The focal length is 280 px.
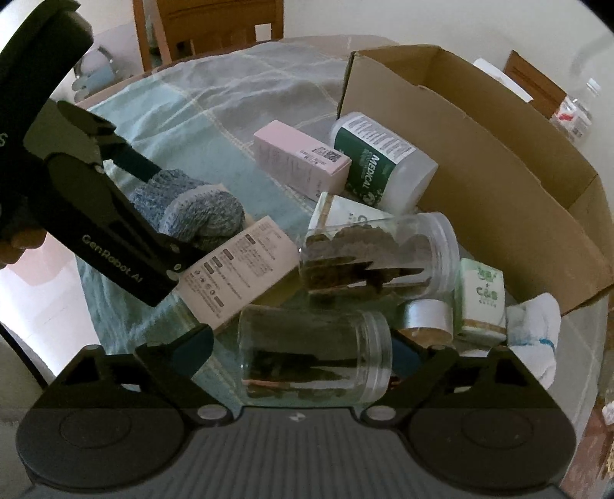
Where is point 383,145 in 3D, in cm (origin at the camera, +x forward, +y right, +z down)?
(18.9, 6.4, -8.6)

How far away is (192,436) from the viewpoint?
46mm

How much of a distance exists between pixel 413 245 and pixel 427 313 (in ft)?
0.132

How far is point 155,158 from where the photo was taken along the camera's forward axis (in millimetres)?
242

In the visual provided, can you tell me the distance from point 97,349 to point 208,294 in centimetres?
8.6

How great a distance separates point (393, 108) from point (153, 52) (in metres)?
1.961

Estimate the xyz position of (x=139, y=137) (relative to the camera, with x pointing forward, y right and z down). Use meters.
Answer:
(0.256, -0.171, -0.138)

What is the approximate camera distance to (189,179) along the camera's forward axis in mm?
183

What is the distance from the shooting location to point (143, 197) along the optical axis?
178 millimetres

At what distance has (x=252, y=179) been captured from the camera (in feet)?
0.788

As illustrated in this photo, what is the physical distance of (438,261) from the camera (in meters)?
0.146

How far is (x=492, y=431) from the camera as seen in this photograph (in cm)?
4.1

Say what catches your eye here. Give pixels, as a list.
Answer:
- clear jar (315, 357)

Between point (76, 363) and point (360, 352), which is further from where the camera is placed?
point (360, 352)

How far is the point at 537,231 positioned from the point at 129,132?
406 millimetres

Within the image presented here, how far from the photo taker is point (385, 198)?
0.689ft

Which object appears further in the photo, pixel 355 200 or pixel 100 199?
pixel 355 200

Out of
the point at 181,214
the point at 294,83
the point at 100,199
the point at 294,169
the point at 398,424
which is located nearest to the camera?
the point at 398,424
